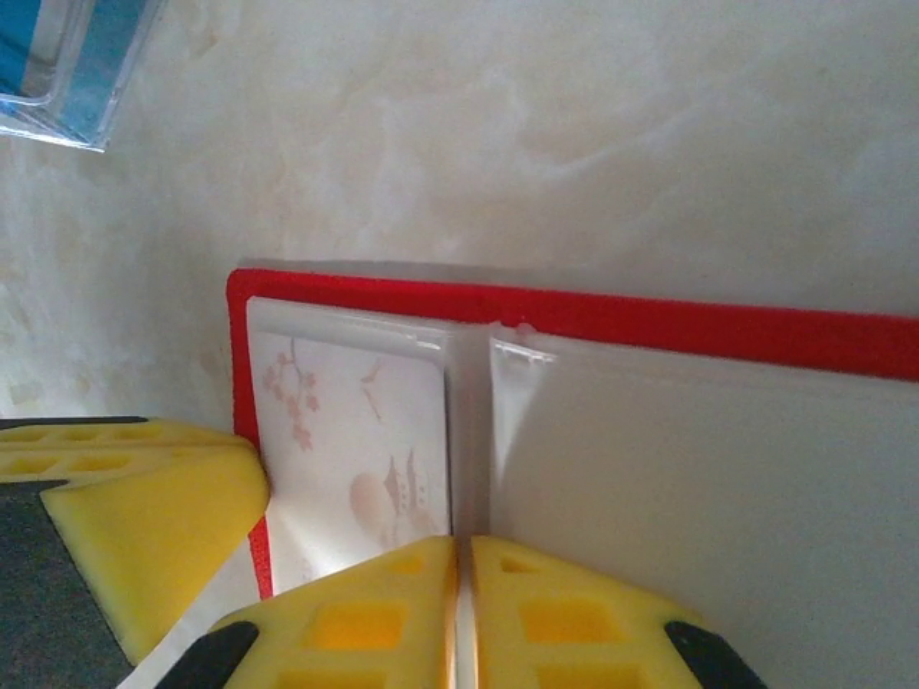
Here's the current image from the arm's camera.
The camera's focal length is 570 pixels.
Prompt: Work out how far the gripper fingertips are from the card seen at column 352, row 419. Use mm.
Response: 35 millimetres

